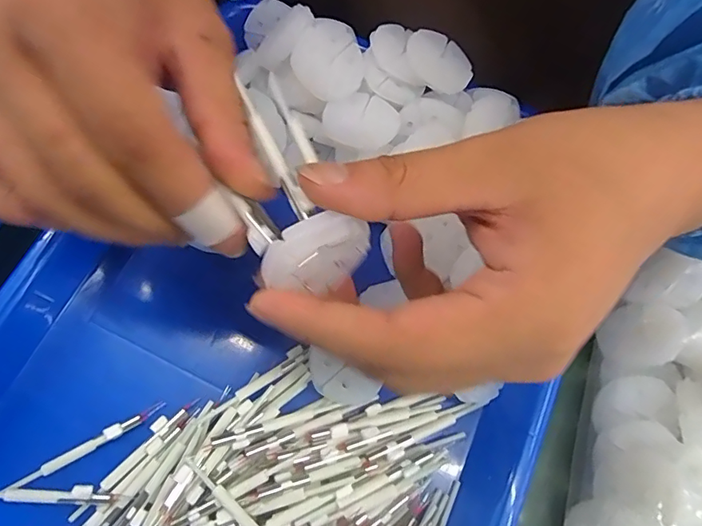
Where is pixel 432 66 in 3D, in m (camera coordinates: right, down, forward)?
(0.042, -0.103, 0.259)

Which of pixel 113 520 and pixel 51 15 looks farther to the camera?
pixel 113 520

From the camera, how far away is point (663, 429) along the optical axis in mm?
233

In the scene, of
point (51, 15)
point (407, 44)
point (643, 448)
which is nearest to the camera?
point (51, 15)

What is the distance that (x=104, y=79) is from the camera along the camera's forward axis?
12.8cm

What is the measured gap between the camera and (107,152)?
0.136 meters

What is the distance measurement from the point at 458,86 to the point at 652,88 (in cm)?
8.5

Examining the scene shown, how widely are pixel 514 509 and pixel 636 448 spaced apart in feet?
0.217

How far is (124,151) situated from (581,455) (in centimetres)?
23.8

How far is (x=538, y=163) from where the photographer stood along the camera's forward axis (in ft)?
0.497

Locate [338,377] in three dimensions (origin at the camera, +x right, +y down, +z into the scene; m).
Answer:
(-0.006, 0.053, 0.229)

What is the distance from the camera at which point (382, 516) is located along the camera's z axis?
8.22 inches

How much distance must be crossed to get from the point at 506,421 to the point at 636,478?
0.056m

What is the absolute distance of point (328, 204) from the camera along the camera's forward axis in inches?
5.76

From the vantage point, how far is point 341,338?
144 mm

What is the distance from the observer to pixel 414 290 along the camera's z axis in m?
0.208

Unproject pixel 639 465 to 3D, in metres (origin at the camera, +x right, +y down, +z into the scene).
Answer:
(0.125, 0.088, 0.225)

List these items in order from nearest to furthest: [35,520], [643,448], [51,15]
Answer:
1. [51,15]
2. [35,520]
3. [643,448]

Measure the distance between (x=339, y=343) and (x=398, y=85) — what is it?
16.6 cm

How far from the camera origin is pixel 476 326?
13.6 centimetres

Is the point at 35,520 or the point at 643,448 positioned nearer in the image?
the point at 35,520

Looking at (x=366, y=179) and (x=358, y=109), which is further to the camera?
(x=358, y=109)

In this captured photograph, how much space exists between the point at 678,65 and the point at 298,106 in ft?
0.542
